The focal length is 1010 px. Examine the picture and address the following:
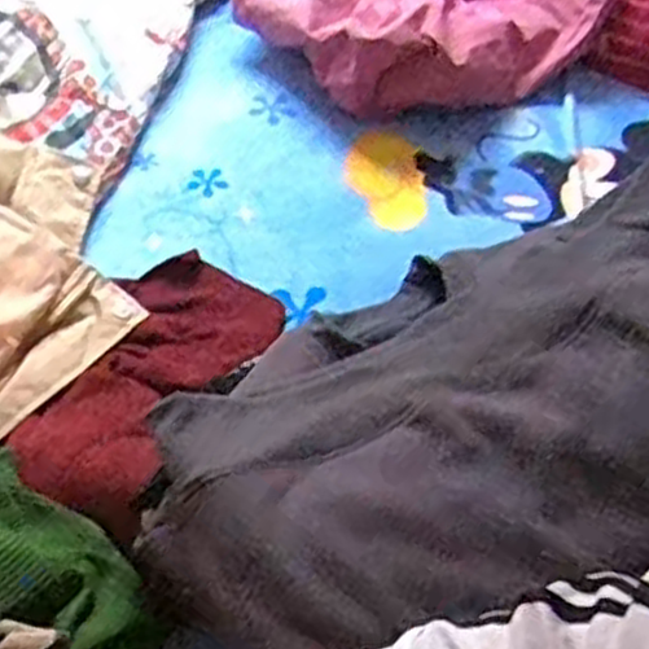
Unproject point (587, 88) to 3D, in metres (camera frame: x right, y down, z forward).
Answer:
(0.279, -0.249, 1.083)

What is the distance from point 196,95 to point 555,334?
1.597 feet

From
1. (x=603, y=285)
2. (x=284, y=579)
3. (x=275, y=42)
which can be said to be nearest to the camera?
(x=284, y=579)

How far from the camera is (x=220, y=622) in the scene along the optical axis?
1.896 feet

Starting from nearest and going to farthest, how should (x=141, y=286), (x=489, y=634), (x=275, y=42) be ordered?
(x=489, y=634) < (x=141, y=286) < (x=275, y=42)

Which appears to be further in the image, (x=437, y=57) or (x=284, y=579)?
(x=437, y=57)

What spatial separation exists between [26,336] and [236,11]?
1.495 ft

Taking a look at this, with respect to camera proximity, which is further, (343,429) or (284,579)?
(343,429)

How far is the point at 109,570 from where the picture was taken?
0.63m

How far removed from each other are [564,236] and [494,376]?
18.6 centimetres

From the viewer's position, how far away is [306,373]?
0.69 meters

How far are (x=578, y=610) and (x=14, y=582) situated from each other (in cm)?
33.5

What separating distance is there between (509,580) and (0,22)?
675mm

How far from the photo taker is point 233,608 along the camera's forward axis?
0.57 meters

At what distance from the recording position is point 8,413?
0.73 metres

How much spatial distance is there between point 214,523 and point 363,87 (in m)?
0.55

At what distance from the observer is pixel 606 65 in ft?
3.52

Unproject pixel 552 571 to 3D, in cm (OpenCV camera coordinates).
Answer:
(13.4, 14.6, 58.7)

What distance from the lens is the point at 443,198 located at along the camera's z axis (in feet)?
3.18

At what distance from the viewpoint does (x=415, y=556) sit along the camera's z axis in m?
0.58

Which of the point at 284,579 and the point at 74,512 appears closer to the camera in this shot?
the point at 284,579

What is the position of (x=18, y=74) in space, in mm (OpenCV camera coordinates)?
(-275, -224, 917)

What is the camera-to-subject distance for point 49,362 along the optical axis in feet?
2.49
